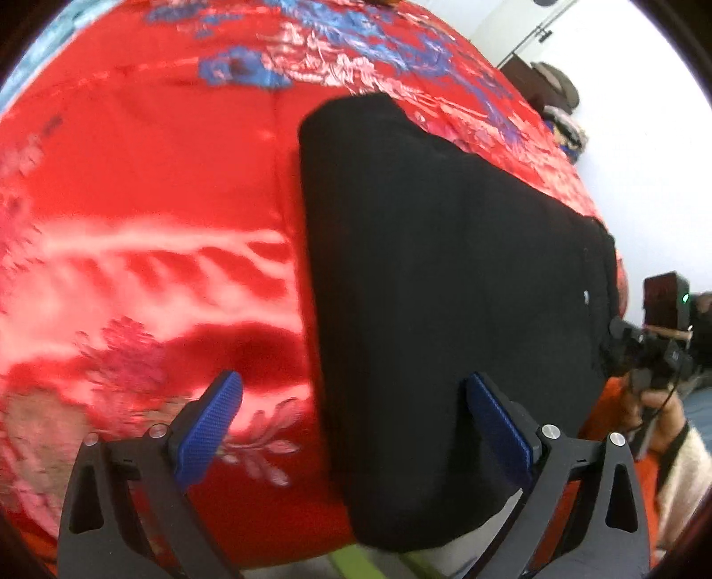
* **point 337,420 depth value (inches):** 4
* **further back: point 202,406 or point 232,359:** point 232,359
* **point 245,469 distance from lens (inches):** 4
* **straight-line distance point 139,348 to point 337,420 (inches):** 4
